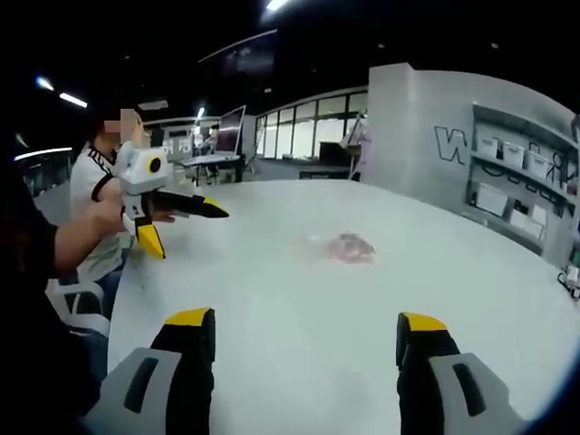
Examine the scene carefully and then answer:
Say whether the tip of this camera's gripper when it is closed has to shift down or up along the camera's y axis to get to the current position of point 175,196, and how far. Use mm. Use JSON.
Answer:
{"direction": "up", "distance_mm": 106}

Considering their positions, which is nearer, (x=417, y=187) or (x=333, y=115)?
(x=417, y=187)

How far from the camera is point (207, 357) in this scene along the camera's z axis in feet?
0.227

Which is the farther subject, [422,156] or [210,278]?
[422,156]

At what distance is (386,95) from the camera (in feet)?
6.919

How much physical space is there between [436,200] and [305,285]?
247.8 centimetres

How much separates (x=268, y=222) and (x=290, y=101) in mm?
4967

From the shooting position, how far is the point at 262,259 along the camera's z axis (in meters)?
0.308

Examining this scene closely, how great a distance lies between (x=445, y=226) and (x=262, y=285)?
67.8cm

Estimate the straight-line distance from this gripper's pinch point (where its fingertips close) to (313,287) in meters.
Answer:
0.128

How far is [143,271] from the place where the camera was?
0.738 ft

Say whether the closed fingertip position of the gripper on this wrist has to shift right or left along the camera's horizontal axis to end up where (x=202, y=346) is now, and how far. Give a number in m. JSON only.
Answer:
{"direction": "left", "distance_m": 0.058}

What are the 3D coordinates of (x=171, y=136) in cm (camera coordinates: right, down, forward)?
(-386.4, -267.6, 427.7)

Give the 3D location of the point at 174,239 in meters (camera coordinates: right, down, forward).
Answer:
(-0.266, 0.029, 0.337)

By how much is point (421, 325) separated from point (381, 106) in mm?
3042

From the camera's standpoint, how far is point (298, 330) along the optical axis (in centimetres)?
18.2

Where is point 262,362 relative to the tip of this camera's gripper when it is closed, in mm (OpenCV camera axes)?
(-47, 69, 12)

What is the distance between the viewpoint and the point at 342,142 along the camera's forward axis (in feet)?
8.734

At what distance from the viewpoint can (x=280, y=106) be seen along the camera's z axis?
4.586m

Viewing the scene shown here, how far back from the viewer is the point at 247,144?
16.407 feet

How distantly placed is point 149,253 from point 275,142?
5.643 metres

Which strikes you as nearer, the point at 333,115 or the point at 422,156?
the point at 422,156

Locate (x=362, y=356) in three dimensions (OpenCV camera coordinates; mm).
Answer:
(60, 128, 150)

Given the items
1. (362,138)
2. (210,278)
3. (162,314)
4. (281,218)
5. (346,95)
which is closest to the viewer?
(162,314)

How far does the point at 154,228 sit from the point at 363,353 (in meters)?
0.267

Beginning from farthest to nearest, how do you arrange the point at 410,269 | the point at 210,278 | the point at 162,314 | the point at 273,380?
the point at 410,269, the point at 210,278, the point at 162,314, the point at 273,380

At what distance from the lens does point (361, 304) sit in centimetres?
22.3
